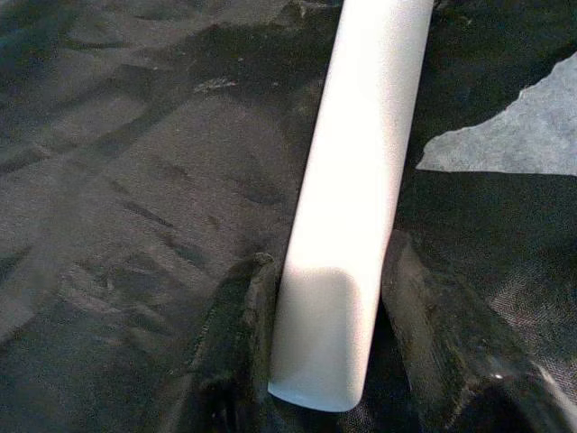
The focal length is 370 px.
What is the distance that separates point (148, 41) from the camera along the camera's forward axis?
168 millimetres

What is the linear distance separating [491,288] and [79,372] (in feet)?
0.43

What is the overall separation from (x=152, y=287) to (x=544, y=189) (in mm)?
127

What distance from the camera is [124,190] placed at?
0.461 feet

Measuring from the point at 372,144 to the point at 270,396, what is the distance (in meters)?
0.08

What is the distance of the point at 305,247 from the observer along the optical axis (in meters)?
0.10

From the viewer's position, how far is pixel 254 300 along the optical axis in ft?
0.24

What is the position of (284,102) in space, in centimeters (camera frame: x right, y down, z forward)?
(-0.3, -4.3, 13.5)

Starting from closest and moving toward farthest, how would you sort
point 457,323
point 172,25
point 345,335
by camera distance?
point 457,323 → point 345,335 → point 172,25

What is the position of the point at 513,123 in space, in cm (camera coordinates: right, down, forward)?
(7.1, -3.0, 11.5)

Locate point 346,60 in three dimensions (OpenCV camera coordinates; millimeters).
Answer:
(19, -53, 123)

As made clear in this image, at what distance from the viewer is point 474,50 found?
0.12m

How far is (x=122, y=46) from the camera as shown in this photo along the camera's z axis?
173mm

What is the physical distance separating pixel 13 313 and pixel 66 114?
0.292 feet

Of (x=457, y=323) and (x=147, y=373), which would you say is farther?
(x=147, y=373)

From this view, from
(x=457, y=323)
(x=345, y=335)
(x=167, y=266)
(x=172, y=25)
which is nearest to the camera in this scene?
(x=457, y=323)

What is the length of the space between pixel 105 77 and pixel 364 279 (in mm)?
152

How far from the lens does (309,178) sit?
0.12 m

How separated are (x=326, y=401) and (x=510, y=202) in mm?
77

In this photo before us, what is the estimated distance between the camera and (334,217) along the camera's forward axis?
104 mm

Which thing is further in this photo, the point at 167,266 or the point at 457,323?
the point at 167,266

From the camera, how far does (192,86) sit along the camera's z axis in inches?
5.97

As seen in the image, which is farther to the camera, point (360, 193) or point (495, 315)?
point (360, 193)
